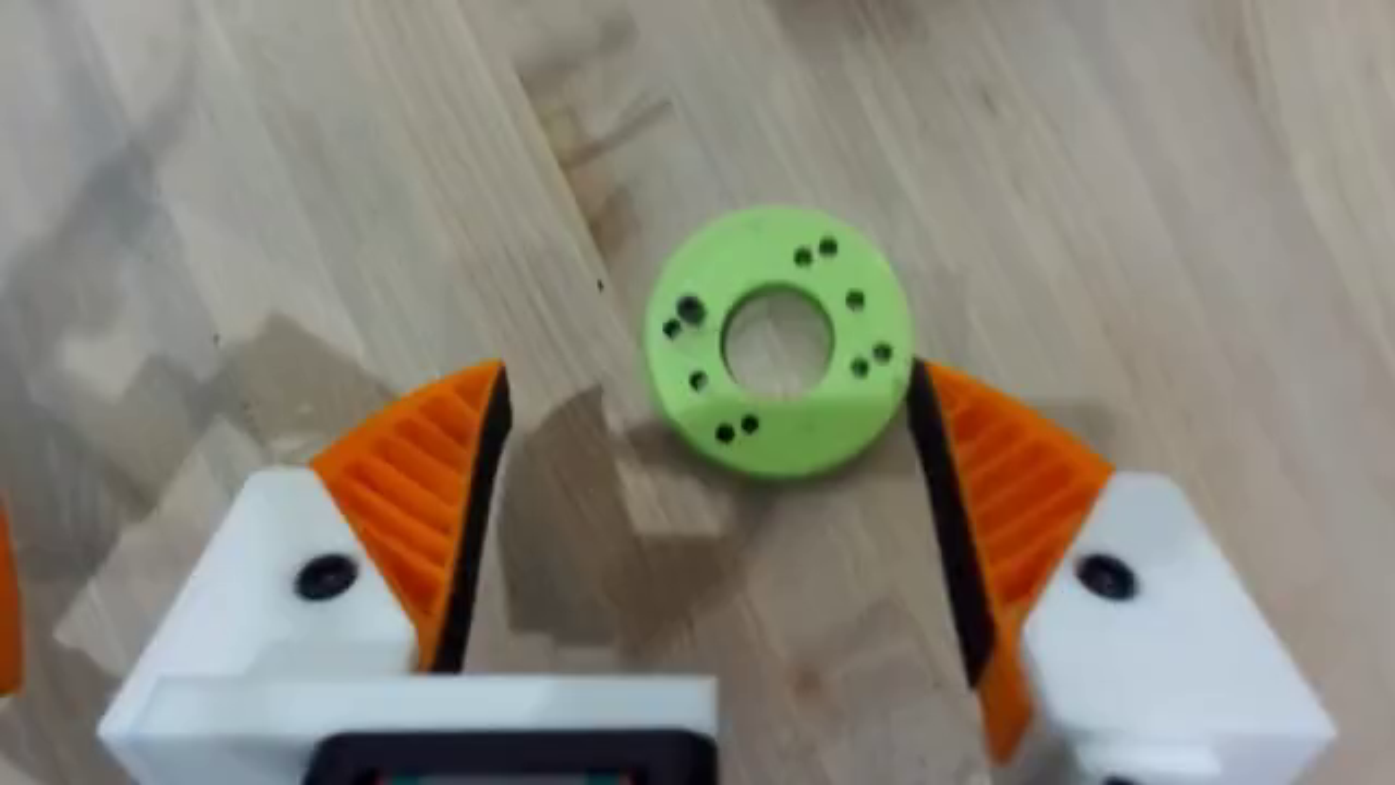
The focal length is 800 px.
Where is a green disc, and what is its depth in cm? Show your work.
Position in the image: (779, 339)
Edges: (644, 342), (912, 342)
Size in pixels = 912 - 644 = 268 px
Physical size: about 8.7 cm
Distance = focal length * physical size / size in pixels = 800 * 8.7 / 268 = 26.0 cm
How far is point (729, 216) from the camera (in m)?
0.268
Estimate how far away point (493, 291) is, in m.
0.286
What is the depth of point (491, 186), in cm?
28.9
